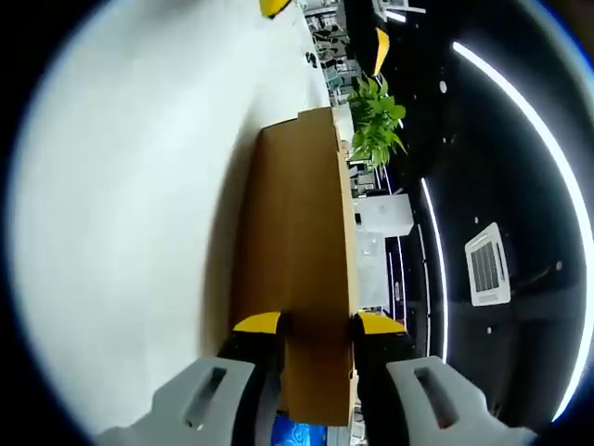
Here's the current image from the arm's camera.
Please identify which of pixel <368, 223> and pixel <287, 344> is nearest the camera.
pixel <287, 344>
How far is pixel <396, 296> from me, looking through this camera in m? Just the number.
5.25
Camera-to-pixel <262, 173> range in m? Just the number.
0.19
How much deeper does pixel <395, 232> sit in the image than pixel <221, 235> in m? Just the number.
5.14
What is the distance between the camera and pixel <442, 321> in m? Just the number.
3.21
